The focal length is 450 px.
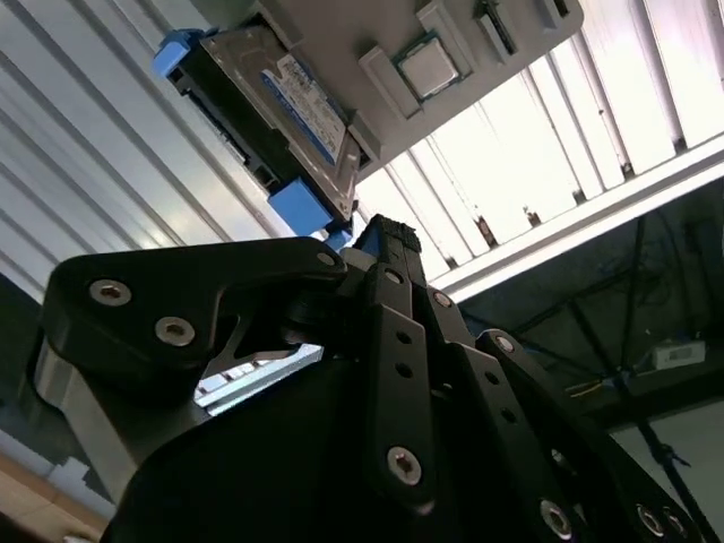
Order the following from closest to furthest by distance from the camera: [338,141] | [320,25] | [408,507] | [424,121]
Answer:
[408,507] → [338,141] → [320,25] → [424,121]

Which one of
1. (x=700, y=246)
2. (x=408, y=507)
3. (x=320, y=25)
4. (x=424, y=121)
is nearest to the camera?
(x=408, y=507)

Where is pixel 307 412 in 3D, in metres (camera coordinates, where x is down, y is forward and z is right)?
(0.025, 0.077, -0.009)

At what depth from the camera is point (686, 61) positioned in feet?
1.030

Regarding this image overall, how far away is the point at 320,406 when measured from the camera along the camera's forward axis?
79 millimetres

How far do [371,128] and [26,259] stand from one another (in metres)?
0.356

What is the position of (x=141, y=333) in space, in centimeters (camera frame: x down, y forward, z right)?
(1.0, 7.1, -3.5)

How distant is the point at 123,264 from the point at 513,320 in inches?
58.62

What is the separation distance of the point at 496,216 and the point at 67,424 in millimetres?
355

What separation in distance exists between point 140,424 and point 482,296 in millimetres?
1416

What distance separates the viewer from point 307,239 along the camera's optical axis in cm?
11.9

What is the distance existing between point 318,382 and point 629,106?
35.4 centimetres

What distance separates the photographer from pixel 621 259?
133.2cm

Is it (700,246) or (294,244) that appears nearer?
(294,244)

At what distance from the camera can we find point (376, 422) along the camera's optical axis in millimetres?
71

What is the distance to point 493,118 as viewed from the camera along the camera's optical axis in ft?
1.116

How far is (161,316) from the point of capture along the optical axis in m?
0.076

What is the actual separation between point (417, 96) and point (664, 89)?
0.182m

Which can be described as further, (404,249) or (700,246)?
(700,246)

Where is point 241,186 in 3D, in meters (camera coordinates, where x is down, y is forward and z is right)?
(-0.069, 0.380, -0.101)

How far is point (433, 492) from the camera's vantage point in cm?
6.4

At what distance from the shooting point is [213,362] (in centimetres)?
9.5

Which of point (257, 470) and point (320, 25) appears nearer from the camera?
point (257, 470)
